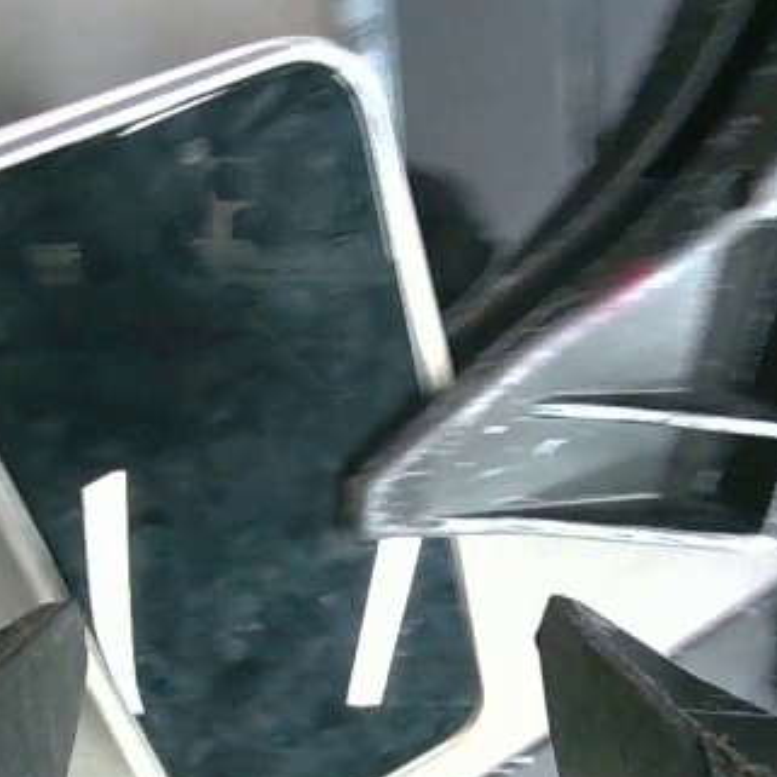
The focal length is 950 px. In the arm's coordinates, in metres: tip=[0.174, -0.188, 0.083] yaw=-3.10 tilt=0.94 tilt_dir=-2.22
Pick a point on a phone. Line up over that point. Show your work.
Phone: at (163, 296)
Going straight down, the gripper lands at: (242, 599)
Gap right in the image ≈ -0.019 m
Gap up in the image ≈ 0.051 m
Image right, in the arm's axes = (cos(yaw), sin(yaw)) = (cos(-3.10), sin(-3.10)) = (-0.999, -0.042)
Image up, in the arm's axes = (-sin(yaw), cos(yaw)) = (0.042, -0.999)
Move = gap right * image right + gap up * image up = -0.019 * (-0.999, -0.042) + 0.051 * (0.042, -0.999) = (0.021, -0.050) m
New position = tip + move = (0.174, -0.188) + (0.021, -0.050) = (0.195, -0.238) m
Distance to move = sqrt(0.021^2 + (-0.050)^2) = 0.054 m
Lined up already (within 0.02 m)? 0.054 >= 0.02, so no
